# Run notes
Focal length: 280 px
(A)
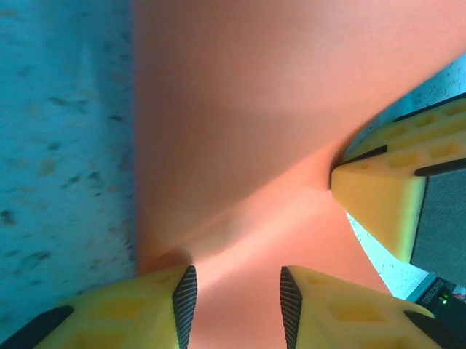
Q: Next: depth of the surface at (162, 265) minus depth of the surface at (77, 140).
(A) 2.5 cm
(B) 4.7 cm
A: (A) 2.5 cm
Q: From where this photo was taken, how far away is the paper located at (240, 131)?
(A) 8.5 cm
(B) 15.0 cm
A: (A) 8.5 cm
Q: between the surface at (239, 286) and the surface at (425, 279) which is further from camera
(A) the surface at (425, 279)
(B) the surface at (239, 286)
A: (A) the surface at (425, 279)
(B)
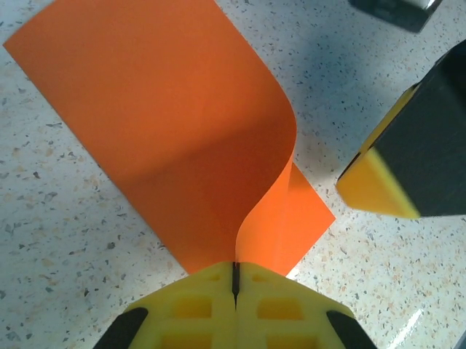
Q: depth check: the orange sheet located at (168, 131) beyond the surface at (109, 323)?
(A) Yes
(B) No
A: (A) Yes
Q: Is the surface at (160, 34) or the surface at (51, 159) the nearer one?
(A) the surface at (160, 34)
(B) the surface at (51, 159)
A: (B) the surface at (51, 159)
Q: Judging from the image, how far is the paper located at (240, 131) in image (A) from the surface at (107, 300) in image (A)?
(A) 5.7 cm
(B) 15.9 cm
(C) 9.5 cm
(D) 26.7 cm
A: (A) 5.7 cm
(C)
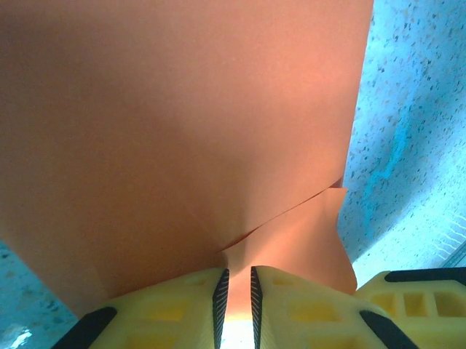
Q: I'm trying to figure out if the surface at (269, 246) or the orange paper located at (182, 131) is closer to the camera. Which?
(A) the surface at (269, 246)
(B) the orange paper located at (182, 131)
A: (B) the orange paper located at (182, 131)
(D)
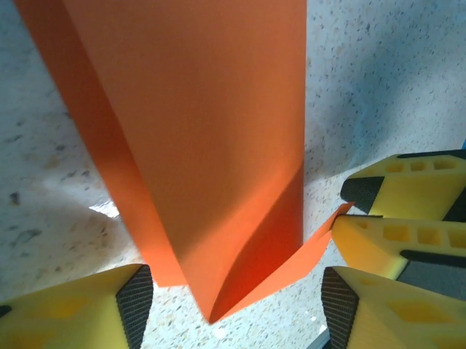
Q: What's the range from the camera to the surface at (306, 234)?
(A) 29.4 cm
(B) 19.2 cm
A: (B) 19.2 cm
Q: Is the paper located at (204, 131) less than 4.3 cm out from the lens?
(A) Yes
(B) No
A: (B) No
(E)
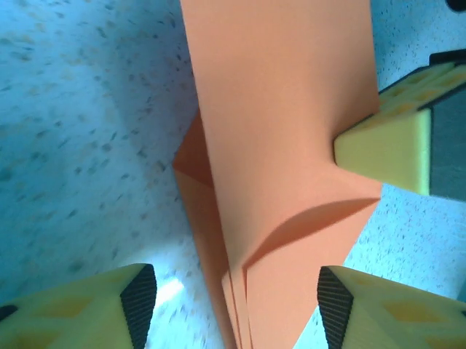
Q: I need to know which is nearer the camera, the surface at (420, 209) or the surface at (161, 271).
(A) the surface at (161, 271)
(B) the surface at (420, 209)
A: (A) the surface at (161, 271)
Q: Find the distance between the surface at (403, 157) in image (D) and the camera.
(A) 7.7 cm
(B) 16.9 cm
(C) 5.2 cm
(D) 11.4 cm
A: (B) 16.9 cm
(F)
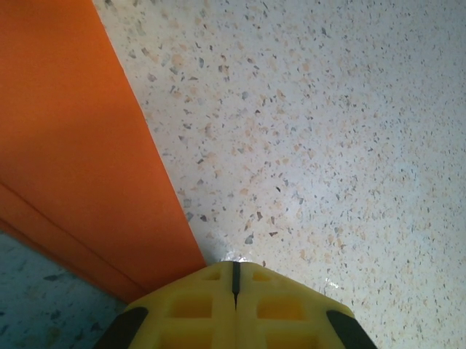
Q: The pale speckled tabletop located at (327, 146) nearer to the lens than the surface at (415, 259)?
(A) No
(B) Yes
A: (B) Yes
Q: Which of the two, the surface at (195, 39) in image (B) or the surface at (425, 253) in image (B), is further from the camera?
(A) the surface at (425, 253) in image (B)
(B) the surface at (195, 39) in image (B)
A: (A) the surface at (425, 253) in image (B)
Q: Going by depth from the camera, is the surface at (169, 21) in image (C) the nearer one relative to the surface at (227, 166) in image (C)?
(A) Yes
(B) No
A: (A) Yes
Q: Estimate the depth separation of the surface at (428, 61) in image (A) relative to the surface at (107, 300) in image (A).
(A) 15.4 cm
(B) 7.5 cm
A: (B) 7.5 cm
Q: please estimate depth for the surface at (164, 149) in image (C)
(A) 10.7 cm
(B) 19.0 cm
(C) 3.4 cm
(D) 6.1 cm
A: (D) 6.1 cm
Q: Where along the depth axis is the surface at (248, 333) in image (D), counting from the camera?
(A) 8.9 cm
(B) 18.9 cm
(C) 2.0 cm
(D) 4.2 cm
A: (B) 18.9 cm
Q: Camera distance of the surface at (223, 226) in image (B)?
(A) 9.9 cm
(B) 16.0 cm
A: (B) 16.0 cm
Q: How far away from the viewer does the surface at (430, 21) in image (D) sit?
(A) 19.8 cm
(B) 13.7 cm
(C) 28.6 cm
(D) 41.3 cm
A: (A) 19.8 cm
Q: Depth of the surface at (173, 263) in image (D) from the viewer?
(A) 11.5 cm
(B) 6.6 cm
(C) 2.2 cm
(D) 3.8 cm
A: (A) 11.5 cm
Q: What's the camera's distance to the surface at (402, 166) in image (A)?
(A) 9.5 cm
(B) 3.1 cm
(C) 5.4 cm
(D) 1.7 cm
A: (A) 9.5 cm
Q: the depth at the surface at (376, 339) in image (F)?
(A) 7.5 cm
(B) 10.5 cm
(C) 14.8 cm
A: (C) 14.8 cm
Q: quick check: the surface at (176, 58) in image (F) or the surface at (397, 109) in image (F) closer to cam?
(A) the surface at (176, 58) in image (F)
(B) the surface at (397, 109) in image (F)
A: (A) the surface at (176, 58) in image (F)
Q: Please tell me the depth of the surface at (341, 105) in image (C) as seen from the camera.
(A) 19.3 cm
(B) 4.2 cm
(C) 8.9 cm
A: (C) 8.9 cm
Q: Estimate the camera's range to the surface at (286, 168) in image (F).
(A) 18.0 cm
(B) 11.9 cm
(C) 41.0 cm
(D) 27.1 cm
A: (B) 11.9 cm
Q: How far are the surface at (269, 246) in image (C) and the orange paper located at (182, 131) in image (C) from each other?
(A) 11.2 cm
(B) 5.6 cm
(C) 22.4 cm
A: (B) 5.6 cm
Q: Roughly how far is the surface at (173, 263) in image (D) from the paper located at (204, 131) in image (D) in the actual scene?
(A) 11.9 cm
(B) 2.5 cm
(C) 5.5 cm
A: (C) 5.5 cm
